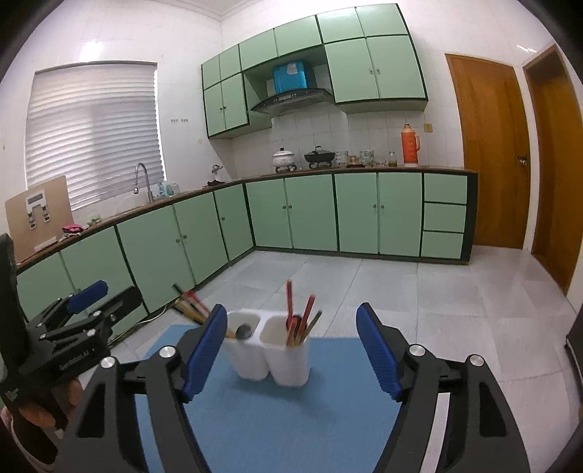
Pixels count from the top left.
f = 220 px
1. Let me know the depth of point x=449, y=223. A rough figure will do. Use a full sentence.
The camera sees point x=449, y=223 at a depth of 1.4 m.
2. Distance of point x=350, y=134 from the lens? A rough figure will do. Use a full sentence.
Looking through the camera, point x=350, y=134 is about 2.0 m away.
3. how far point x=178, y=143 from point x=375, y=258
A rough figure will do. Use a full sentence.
Point x=178, y=143 and point x=375, y=258 are 2.3 m apart.
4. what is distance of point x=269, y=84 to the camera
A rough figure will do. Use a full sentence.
The depth of point x=269, y=84 is 2.1 m.
